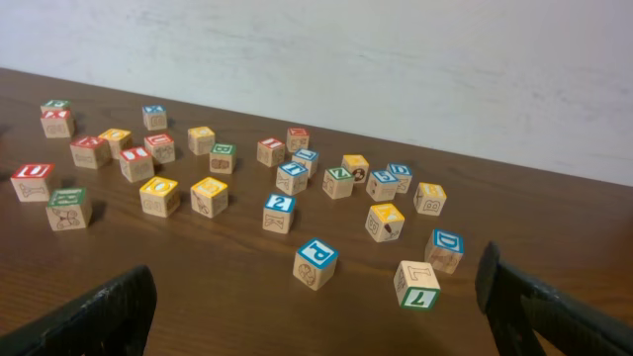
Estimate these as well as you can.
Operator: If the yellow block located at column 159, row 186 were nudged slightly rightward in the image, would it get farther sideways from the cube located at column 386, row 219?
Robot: no
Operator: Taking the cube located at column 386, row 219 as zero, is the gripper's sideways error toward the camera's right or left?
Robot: left
